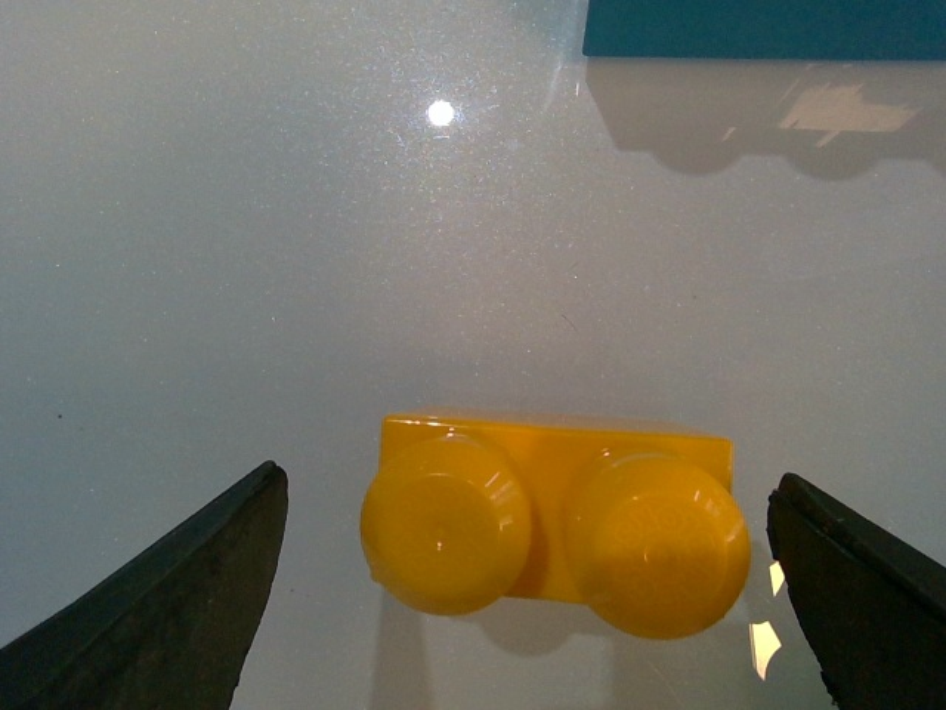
Q: For a straight-on approach to the yellow block at (553, 536), what lateral and vertical repositioning does the gripper need first?
A: The in-plane displacement between the gripper axis and the yellow block at (553, 536) amounts to 0.5 centimeters right and 0.4 centimeters down.
